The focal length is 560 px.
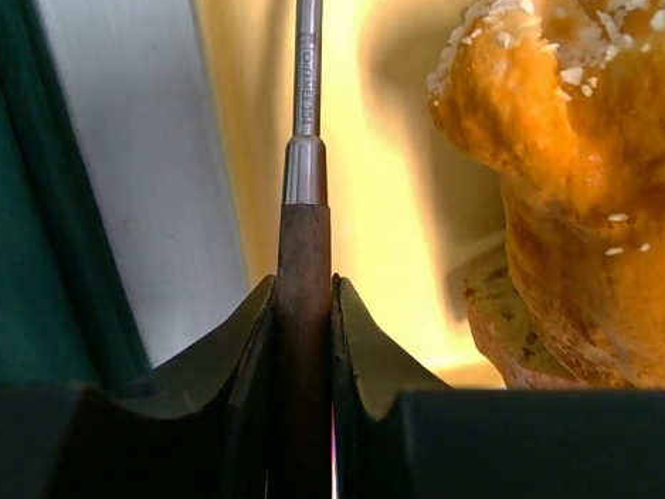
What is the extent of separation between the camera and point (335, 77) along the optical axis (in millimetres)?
162

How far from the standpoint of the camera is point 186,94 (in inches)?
6.28

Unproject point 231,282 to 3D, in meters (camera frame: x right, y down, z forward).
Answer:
(-0.034, 0.011, 0.190)

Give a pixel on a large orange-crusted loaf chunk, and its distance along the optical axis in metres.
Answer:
(614, 135), 0.088 metres

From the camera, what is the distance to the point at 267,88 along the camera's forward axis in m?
0.160

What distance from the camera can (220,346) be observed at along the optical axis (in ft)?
0.315

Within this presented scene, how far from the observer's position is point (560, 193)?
94 mm

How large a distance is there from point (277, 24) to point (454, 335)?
0.128 m

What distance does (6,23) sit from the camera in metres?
0.129

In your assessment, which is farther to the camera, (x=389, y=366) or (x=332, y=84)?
(x=332, y=84)

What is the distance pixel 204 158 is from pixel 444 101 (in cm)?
8.3

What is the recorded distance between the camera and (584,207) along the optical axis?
0.300ft

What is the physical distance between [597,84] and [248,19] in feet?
0.320

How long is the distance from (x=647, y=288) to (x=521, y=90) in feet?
0.130

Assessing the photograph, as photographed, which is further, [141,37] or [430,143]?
[430,143]

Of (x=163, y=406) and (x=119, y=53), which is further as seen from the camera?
(x=119, y=53)

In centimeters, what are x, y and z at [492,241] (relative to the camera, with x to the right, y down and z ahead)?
(5.6, -0.3, 19.6)

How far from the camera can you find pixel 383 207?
184 mm

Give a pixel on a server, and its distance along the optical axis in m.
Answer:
(304, 65), 0.123 m
